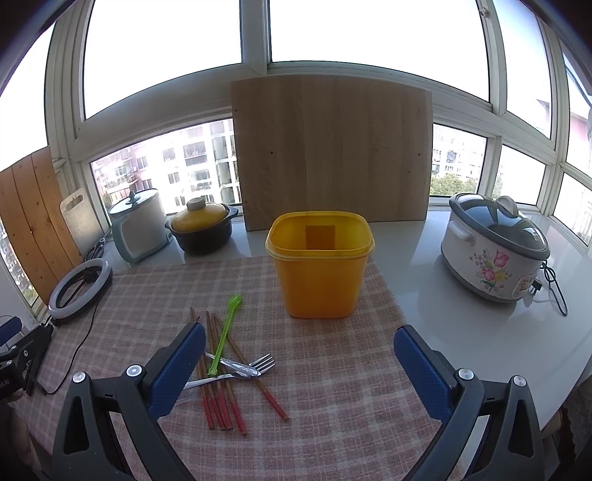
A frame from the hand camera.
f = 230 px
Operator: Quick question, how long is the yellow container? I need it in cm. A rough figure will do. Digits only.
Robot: 17
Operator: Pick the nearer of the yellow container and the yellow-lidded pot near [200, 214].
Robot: yellow container
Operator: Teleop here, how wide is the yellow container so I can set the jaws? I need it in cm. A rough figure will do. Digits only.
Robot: 12
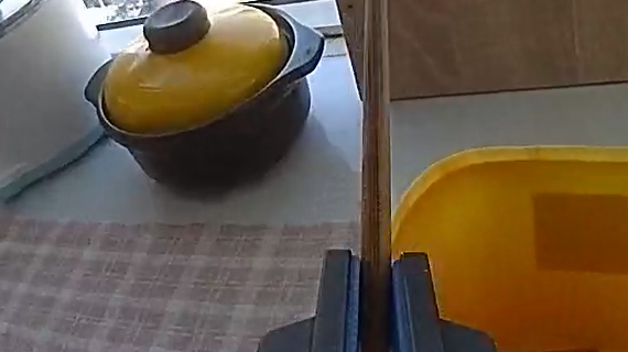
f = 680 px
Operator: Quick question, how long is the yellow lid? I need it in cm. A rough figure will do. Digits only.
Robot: 14
